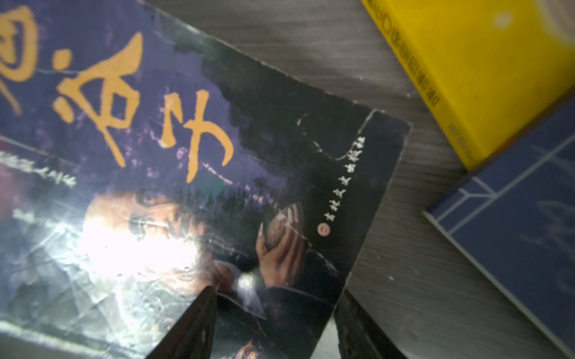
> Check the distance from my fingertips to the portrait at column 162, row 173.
7.1 centimeters.
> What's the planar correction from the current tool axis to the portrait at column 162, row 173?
Left 4.6 centimeters, up 5.2 centimeters.
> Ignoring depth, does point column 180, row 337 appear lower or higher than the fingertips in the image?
Lower.
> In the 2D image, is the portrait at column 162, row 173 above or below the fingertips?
Above.
